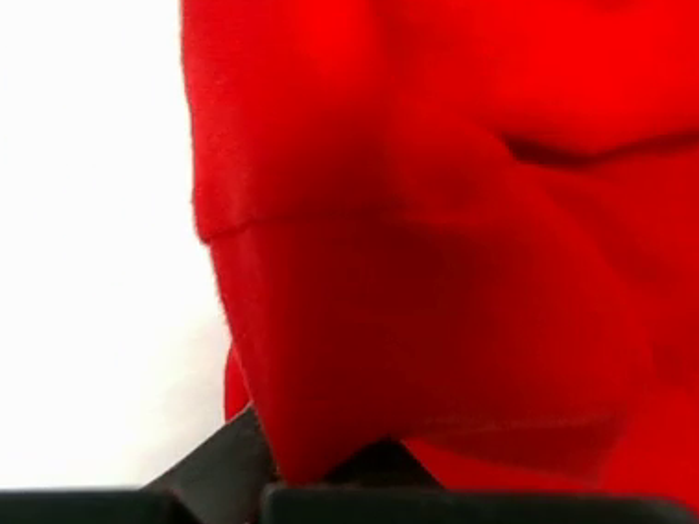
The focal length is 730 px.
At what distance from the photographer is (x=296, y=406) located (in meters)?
0.110

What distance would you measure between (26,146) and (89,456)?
9.2cm

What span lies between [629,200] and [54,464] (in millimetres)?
180

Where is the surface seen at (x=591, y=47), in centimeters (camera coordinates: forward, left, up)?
(17.8, -5.9, 5.2)

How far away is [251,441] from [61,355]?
135 millimetres

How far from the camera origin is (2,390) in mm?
211

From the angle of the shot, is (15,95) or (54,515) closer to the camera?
(54,515)

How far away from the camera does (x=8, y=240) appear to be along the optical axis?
0.206 m

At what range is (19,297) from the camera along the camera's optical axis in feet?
0.683

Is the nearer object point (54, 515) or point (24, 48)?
point (54, 515)

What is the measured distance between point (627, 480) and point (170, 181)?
0.147 meters

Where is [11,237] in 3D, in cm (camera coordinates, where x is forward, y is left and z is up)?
(20.6, 9.7, 0.7)

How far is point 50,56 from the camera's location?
0.661 ft

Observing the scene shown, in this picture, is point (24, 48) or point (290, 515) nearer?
point (290, 515)

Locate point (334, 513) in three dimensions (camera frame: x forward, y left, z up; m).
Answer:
(0.034, 0.001, -0.012)

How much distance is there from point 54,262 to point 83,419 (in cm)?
4.7

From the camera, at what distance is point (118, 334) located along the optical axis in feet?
0.687

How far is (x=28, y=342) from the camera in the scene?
210 millimetres

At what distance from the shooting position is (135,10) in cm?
20.0

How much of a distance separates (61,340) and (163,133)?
6.7cm

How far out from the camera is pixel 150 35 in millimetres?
201
